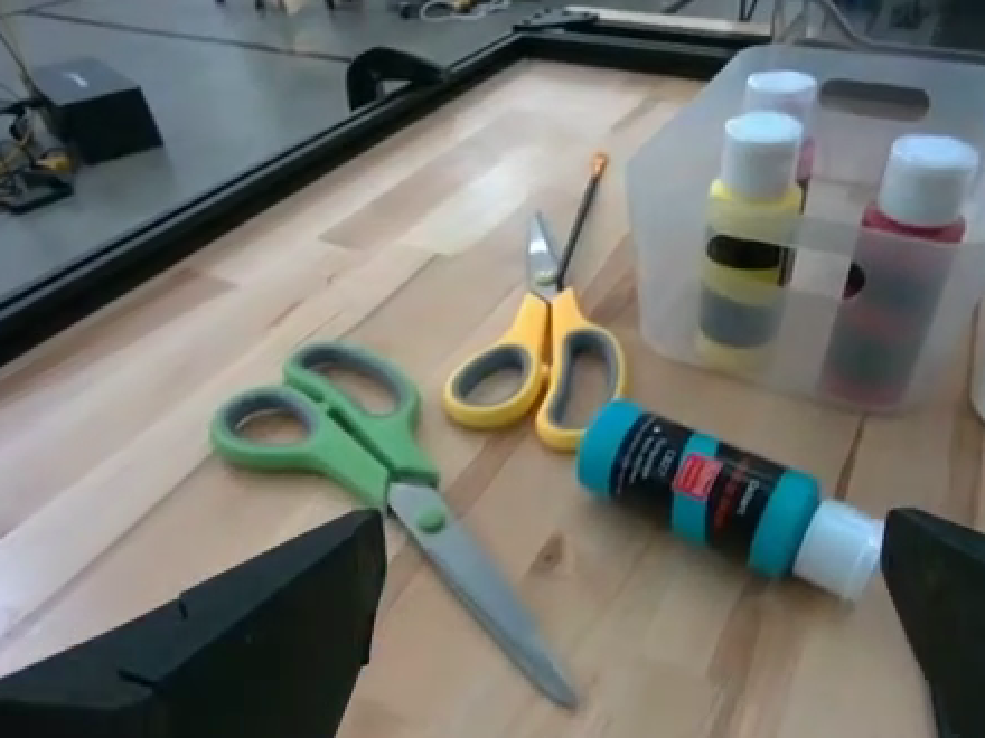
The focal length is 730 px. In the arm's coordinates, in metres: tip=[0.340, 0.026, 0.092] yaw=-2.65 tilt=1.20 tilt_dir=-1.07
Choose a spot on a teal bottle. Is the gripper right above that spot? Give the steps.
Teal bottle: pixel (719, 484)
Going straight down, the gripper lands: below the image
Error right in the image ≈ 0.034 m
Error up in the image ≈ 0.087 m
Image right, in the arm's axes = (cos(yaw), sin(yaw)) = (cos(-2.65), sin(-2.65)) = (-0.882, -0.472)
Image up, in the arm's axes = (-sin(yaw), cos(yaw)) = (0.472, -0.882)
Move = error right · image right + error up · image up = 0.034 · (-0.882, -0.472) + 0.087 · (0.472, -0.882) = (0.011, -0.093) m
New position = tip + move = (0.340, 0.026) + (0.011, -0.093) = (0.351, -0.067) m
Length of the move = √(0.011² + (-0.093)²) = 0.094 m
Lined up (within 0.02 m)? 0.094 ≥ 0.02, so no
